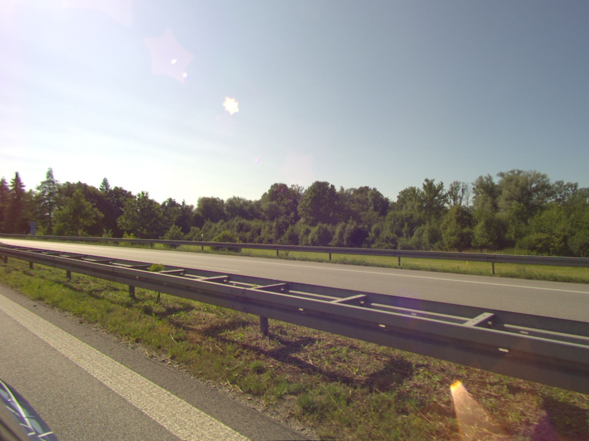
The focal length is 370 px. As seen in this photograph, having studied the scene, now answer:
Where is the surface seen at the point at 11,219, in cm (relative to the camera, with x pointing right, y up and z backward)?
(-6029, 8, -8074)

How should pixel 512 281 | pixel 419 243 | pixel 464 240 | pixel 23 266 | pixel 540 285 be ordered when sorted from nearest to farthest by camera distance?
1. pixel 540 285
2. pixel 512 281
3. pixel 23 266
4. pixel 464 240
5. pixel 419 243

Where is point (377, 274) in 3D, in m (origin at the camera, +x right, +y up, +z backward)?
(3.07, -1.93, -13.41)

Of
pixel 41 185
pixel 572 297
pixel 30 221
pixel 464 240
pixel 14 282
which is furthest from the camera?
pixel 30 221

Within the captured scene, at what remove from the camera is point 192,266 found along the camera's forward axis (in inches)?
623

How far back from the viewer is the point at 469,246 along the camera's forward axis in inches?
1656

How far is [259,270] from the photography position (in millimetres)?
14029

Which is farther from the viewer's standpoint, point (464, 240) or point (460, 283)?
point (464, 240)

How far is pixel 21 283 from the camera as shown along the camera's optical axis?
381 inches

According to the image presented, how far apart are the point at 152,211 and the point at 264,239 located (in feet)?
115

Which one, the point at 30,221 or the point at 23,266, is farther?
the point at 30,221

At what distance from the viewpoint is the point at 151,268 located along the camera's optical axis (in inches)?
577

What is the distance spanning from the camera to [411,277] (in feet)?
40.4

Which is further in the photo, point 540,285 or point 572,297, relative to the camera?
point 540,285

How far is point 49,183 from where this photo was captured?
66.4 m

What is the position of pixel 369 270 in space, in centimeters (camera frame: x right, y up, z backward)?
(307, -199, -1491)

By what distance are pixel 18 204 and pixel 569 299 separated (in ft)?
322

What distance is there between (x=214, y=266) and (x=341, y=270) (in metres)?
5.40

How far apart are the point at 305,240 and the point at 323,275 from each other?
167ft

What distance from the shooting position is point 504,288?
9.93m

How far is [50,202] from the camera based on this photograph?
66.7 metres

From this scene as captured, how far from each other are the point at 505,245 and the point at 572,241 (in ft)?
22.2

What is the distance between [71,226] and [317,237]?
119ft
